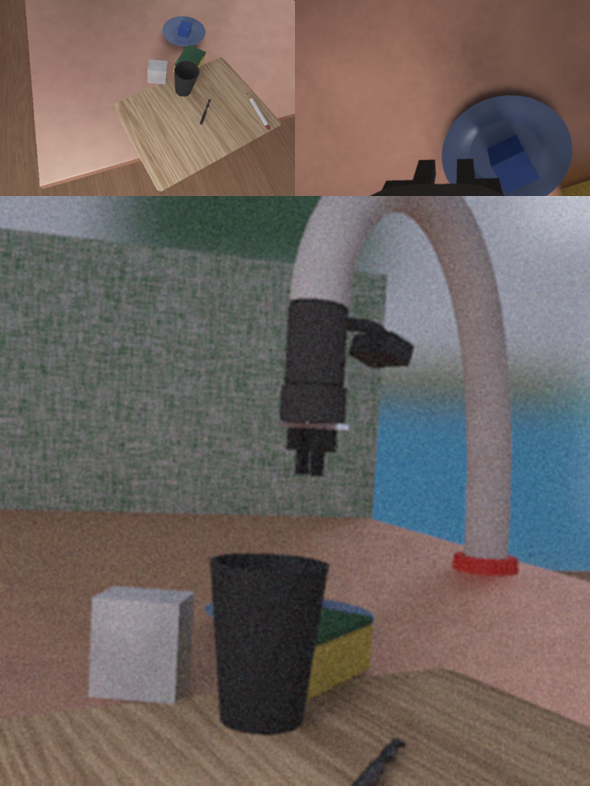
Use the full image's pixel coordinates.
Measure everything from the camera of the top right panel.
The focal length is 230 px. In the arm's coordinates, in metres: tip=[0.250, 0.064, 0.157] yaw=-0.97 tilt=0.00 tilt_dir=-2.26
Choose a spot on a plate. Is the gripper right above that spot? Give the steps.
Plate: at (503, 125)
Where the gripper would land: (453, 100)
Error right in the picture: about 0.058 m
Error up in the picture: about -0.032 m
Picture right, in the arm's axes = (cos(yaw), sin(yaw)) = (cos(-0.97), sin(-0.97)) = (0.565, -0.825)
Picture up, in the arm's axes = (-sin(yaw), cos(yaw)) = (0.825, 0.565)
Move = error right * picture right + error up * picture up = 0.058 * (0.565, -0.825) + (-0.032) * (0.825, 0.565) = (0.006, -0.066) m
Goal = tip + move = (0.250, 0.064) + (0.006, -0.066) = (0.256, -0.002) m
Length of the move = sqrt(0.006^2 + (-0.066)^2) = 0.066 m
Lined up (within 0.02 m)? 0.066 >= 0.02, so no
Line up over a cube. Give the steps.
Cube: at (511, 164)
Where the gripper would land: (453, 100)
Error right in the picture: about 0.062 m
Error up in the picture: about -0.058 m
Picture right, in the arm's axes = (cos(yaw), sin(yaw)) = (cos(-0.97), sin(-0.97)) = (0.565, -0.825)
Picture up, in the arm's axes = (-sin(yaw), cos(yaw)) = (0.825, 0.565)
Move = error right * picture right + error up * picture up = 0.062 * (0.565, -0.825) + (-0.058) * (0.825, 0.565) = (-0.013, -0.084) m
Goal = tip + move = (0.250, 0.064) + (-0.013, -0.084) = (0.237, -0.020) m
Length of the move = sqrt((-0.013)^2 + (-0.084)^2) = 0.085 m
Lined up already (within 0.02 m)? 0.085 >= 0.02, so no
